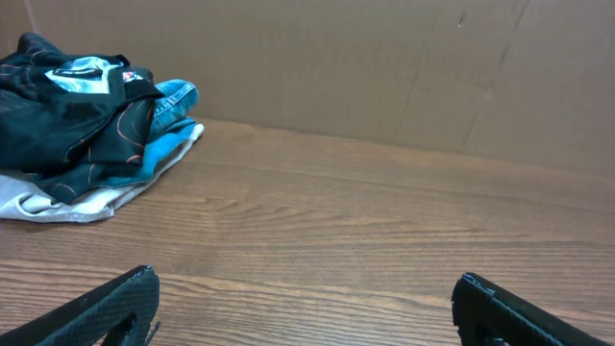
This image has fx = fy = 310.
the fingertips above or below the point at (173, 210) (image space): below
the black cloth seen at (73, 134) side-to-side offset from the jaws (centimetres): 23.8 left
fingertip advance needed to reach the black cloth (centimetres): 22.7
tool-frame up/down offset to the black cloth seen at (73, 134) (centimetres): 2.9 down
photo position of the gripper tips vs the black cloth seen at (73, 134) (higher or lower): lower
